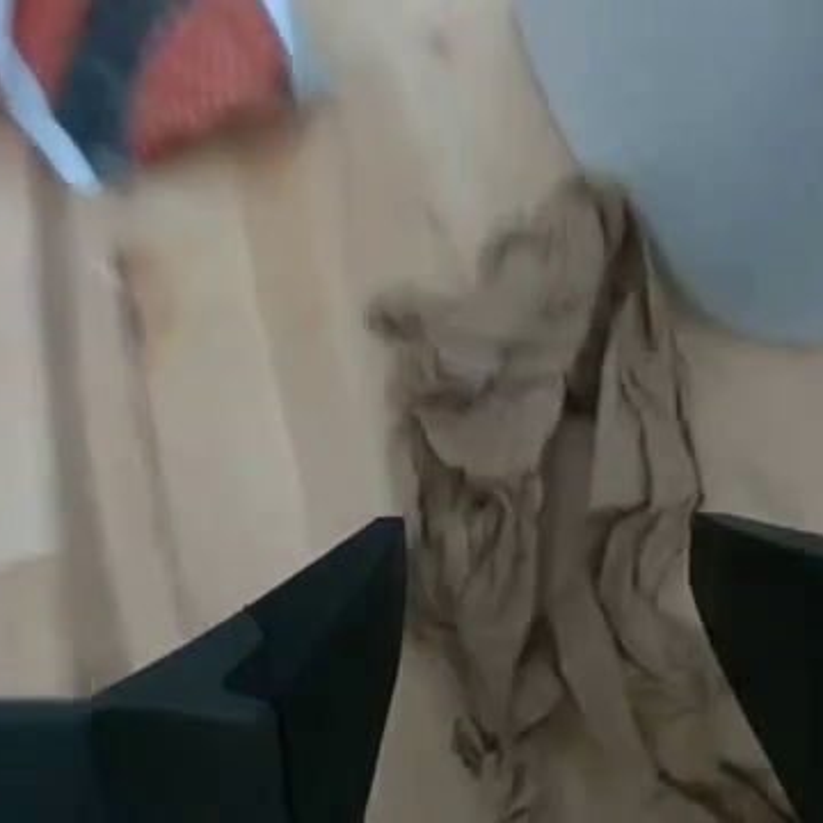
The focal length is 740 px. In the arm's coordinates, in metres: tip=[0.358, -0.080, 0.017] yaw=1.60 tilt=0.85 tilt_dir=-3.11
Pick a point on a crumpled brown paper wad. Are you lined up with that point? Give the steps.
Crumpled brown paper wad: at (542, 504)
Spot straight below the gripper: (541, 573)
Error right in the image ≈ 0.000 m
Error up in the image ≈ 0.012 m
Image right, in the arm's axes = (cos(yaw), sin(yaw)) = (cos(1.60), sin(1.60)) = (-0.029, 1.000)
Image up, in the arm's axes = (-sin(yaw), cos(yaw)) = (-1.000, -0.029)
Move = error right · image right + error up · image up = 0.000 · (-0.029, 1.000) + 0.012 · (-1.000, -0.029) = (-0.012, 0.000) m
Goal = tip + move = (0.358, -0.080) + (-0.012, 0.000) = (0.346, -0.080) m
Length of the move = √((-0.012)² + 0.000²) = 0.012 m
Lined up (within 0.02 m)? 0.012 < 0.02, so yes
